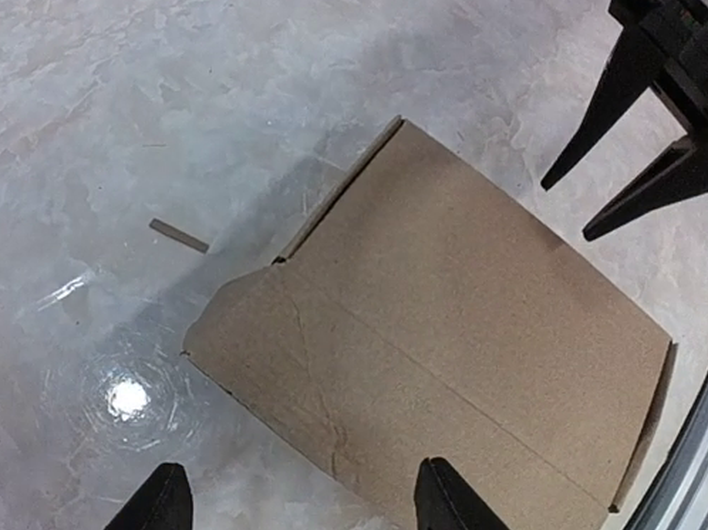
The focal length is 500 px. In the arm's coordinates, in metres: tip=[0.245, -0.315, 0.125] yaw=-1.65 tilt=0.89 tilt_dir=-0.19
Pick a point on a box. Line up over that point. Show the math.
Box: at (425, 323)
Where the gripper would land: (265, 468)
Gap right in the image ≈ 0.054 m
Gap up in the image ≈ 0.051 m
Image right, in the arm's axes = (cos(yaw), sin(yaw)) = (cos(-1.65), sin(-1.65)) = (-0.079, -0.997)
Image up, in the arm's axes = (-sin(yaw), cos(yaw)) = (0.997, -0.079)
Move = gap right · image right + gap up · image up = 0.054 · (-0.079, -0.997) + 0.051 · (0.997, -0.079) = (0.047, -0.058) m
Target = tip + move = (0.245, -0.315) + (0.047, -0.058) = (0.292, -0.373) m
Length of the move = √(0.047² + (-0.058)²) = 0.075 m
Already lined up (within 0.02 m)? 0.075 ≥ 0.02, so no
